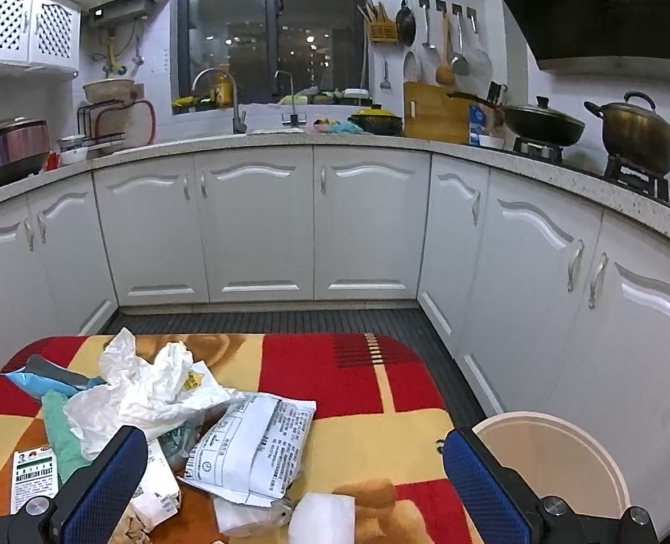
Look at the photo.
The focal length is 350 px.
Query: Estimate the distance between the camera and the dark ribbed floor mat at [276, 322]. Answer in centimeters. Roughly is fine.
Result: The depth is 143 cm.
Query: need distance the beige bin at [556, 474] to the dark ribbed floor mat at [276, 322]
Answer in centimeters. Roughly is fine.
Result: Around 120 cm, point to point.
Query: how much further is point [284, 310] than the printed white packet at [259, 448] from the cam
Answer in centimeters. Roughly is fine.
Result: 130 cm more distance.
Query: Depth reading at point [535, 112], in centimeters? Roughly is fine.
Result: I'd estimate 92 cm.
Query: Which is the closer of the two, the beige bin at [556, 474] or point [554, 110]?
Result: The beige bin at [556, 474], it seems.
Query: I wonder if point [369, 195] is further away from the camera than point [92, 475].
Result: yes
Query: How far does the camera sit from point [114, 226], in centimeters? Roughly is fine.
Result: The camera is 127 cm from point [114, 226].
